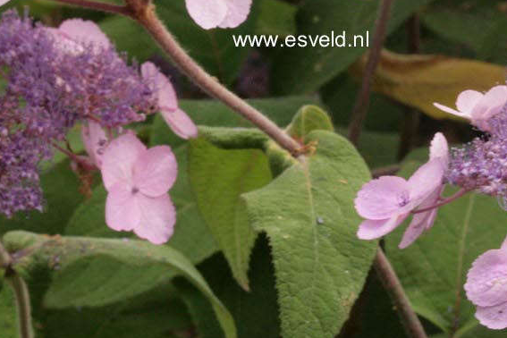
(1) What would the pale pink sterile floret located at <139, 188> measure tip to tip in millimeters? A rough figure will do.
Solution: 28 millimetres
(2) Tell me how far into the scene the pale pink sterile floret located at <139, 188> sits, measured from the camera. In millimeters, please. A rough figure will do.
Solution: 535 millimetres
